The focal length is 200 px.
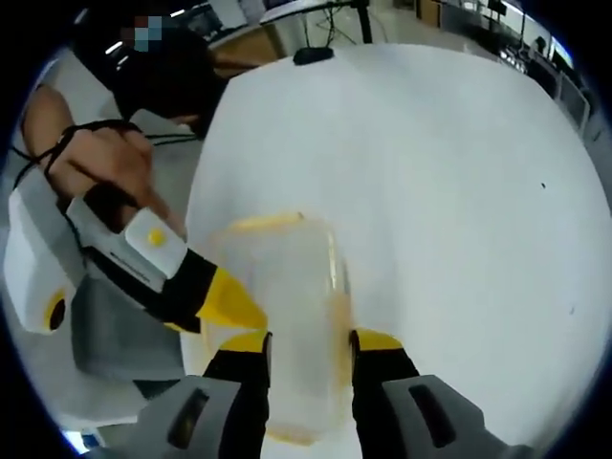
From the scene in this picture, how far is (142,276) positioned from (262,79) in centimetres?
49.4

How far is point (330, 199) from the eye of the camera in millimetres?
224

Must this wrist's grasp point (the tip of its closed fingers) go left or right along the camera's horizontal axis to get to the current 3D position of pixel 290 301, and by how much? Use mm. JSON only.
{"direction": "left", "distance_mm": 31}

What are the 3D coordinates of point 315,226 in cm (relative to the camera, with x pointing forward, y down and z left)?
(21.8, -0.9, -0.6)

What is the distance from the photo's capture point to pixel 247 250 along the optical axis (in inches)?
9.05

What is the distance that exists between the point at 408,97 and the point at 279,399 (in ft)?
1.52

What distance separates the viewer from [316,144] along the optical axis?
254 millimetres

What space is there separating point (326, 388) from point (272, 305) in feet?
0.35

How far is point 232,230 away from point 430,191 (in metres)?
0.24

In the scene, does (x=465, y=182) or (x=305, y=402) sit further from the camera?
(x=465, y=182)

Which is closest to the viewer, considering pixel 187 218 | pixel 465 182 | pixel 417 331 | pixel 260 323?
pixel 260 323

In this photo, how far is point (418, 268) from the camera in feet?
0.58

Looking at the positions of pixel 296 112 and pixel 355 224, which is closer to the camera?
pixel 355 224

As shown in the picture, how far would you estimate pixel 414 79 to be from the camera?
0.26 metres

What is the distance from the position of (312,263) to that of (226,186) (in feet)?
0.57

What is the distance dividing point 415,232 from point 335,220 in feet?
0.28

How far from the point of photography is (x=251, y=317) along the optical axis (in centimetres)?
10.1

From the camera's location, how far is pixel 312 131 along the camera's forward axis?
265 millimetres

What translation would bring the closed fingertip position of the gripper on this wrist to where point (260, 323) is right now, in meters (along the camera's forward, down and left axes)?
(-0.019, -0.003, 0.040)

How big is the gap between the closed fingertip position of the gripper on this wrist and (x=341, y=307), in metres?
0.06

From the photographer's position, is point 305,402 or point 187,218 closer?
point 305,402

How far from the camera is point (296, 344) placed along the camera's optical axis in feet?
0.60

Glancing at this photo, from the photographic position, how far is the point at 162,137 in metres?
0.28

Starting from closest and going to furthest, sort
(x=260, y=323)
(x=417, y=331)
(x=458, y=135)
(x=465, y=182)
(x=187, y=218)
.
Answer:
(x=260, y=323) < (x=417, y=331) < (x=465, y=182) < (x=458, y=135) < (x=187, y=218)

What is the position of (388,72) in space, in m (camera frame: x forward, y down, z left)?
(0.283, -0.324, -0.159)

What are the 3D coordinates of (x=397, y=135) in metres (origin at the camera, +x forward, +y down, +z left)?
(0.230, -0.134, -0.118)

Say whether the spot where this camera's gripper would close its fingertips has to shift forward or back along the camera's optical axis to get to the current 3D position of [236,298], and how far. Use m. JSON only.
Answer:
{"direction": "back", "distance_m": 0.034}
